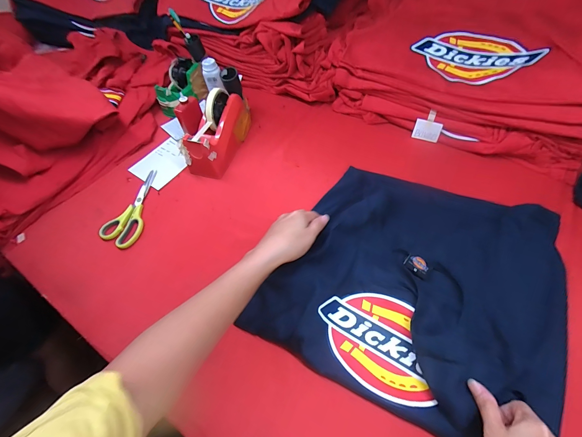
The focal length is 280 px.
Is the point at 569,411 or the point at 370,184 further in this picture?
the point at 370,184

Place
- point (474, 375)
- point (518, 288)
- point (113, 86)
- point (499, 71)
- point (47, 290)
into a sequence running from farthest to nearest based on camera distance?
1. point (113, 86)
2. point (499, 71)
3. point (47, 290)
4. point (518, 288)
5. point (474, 375)

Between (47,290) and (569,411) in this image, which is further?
(47,290)

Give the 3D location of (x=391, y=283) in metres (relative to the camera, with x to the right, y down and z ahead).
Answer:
(0.159, 0.103, 0.443)

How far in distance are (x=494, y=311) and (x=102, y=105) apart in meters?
1.00

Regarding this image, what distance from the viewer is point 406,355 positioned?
392 mm

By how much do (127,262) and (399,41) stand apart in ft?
2.33

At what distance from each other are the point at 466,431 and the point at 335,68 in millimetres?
671

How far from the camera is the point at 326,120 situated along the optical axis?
0.68 metres

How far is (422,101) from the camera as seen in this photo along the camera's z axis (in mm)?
587

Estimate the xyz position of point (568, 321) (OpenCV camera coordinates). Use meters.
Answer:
(0.402, 0.149, 0.402)

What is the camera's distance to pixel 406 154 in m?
0.62

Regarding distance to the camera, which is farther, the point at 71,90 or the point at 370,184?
the point at 71,90

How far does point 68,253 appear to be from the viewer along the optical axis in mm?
528

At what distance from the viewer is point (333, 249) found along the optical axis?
443mm

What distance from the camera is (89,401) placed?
0.780 ft

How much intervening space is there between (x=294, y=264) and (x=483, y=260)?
30.3 cm

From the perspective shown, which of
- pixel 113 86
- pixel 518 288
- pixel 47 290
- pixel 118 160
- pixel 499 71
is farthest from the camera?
pixel 113 86

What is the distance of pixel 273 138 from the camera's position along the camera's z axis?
655mm

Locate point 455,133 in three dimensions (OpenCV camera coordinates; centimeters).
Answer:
(34.8, -17.9, 58.9)

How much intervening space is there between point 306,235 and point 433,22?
569 millimetres

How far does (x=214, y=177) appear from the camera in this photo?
59.3 centimetres

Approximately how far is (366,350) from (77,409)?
33.4 centimetres
